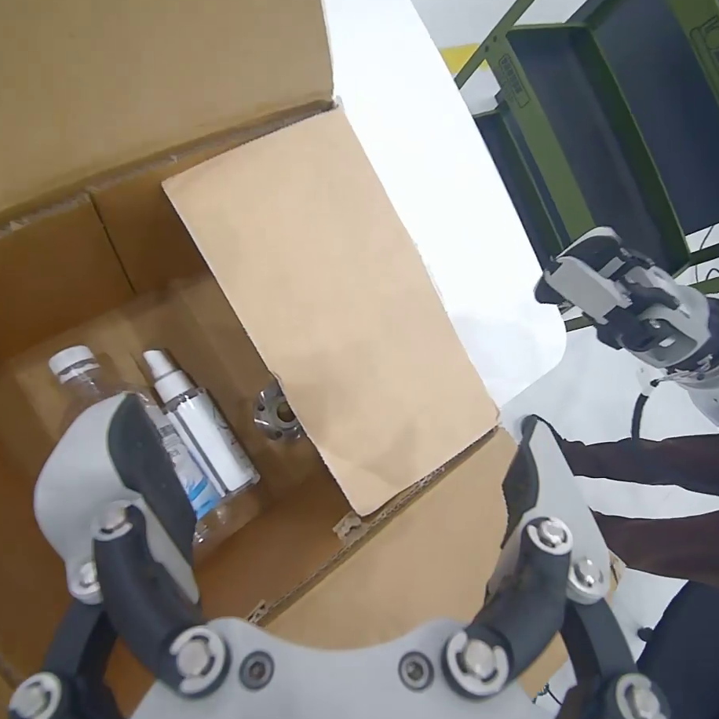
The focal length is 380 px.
**Question:** If this photo were mirrored left-to-right, would the white bottle at column 188, row 406 then appear to the right of the white cap at column 67, row 358?
**Answer:** No.

**Question:** Which is horizontally closer to the right edge of the image, the white cap at column 67, row 358 or the white bottle at column 188, row 406?
**Answer:** The white bottle.

